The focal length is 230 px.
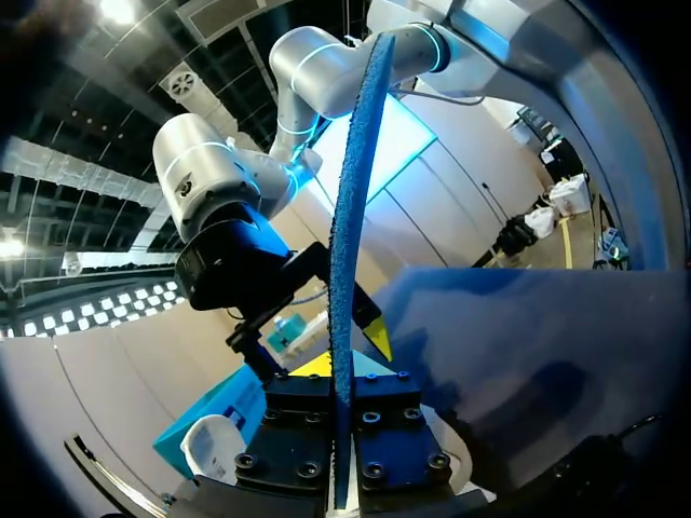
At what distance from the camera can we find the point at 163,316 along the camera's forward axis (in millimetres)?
1948

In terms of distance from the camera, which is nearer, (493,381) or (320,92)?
(493,381)

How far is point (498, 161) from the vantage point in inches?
72.45

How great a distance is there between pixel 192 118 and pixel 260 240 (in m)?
0.222

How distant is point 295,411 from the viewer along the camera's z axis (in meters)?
0.070

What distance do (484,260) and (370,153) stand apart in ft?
7.908

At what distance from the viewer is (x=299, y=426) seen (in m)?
0.062

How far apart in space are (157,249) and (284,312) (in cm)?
524.4

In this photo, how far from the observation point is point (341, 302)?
0.071 m

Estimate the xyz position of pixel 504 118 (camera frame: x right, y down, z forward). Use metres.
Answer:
(1.773, -1.614, 1.652)

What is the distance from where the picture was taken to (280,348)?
5.874 ft

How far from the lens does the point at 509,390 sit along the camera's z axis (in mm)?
147

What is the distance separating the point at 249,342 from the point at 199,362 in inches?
100.39

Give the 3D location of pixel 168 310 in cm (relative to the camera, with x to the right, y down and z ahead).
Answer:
(-206.5, 54.2, 207.7)

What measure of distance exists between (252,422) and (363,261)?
6.137ft

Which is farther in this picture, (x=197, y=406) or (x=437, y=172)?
(x=437, y=172)

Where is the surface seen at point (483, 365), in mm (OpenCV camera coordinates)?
(157, 114, 205)

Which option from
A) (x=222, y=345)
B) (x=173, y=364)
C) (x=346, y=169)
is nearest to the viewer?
(x=346, y=169)

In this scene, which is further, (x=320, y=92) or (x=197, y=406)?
(x=197, y=406)

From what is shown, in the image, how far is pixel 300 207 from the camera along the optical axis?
2221 mm

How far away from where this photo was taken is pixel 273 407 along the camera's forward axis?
0.230 feet

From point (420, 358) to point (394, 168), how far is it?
143.2 cm

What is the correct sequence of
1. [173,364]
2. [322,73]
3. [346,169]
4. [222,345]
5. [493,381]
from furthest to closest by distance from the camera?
[222,345] > [173,364] > [322,73] > [493,381] > [346,169]
